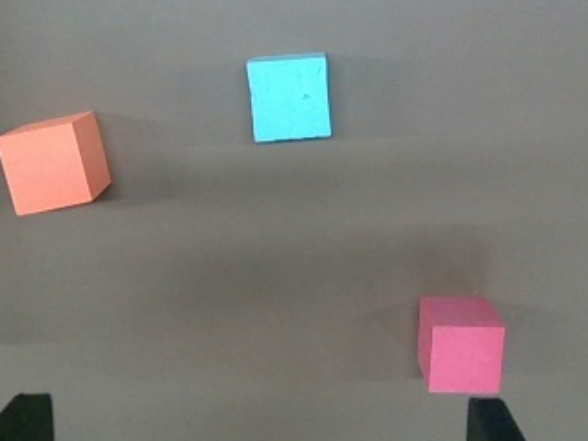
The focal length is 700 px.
If you use the blue block located at (288, 85) as a reference, is the bottom block located at (460, 329) on the left or the right in the photo?

right

Tell me whether the blue block located at (288, 85) needs to go down or up in the image to reach the bottom block located at (460, 329).

down

